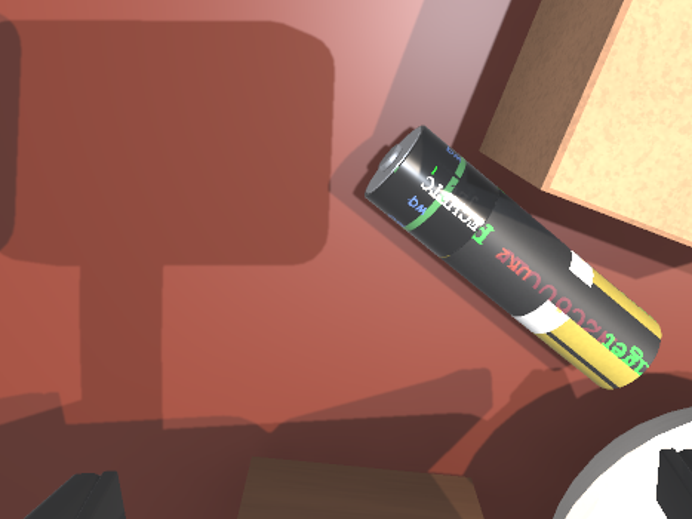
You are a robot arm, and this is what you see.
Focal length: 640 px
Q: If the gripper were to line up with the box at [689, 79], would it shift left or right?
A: I'd say right.
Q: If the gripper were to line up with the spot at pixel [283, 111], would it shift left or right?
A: I'd say left.
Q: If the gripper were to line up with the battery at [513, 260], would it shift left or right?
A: I'd say right.
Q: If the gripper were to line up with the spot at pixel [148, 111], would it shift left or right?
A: I'd say left.
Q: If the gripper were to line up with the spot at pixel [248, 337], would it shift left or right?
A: I'd say left.
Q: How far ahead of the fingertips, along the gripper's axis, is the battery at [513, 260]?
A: 1.0 in in the pointing direction.
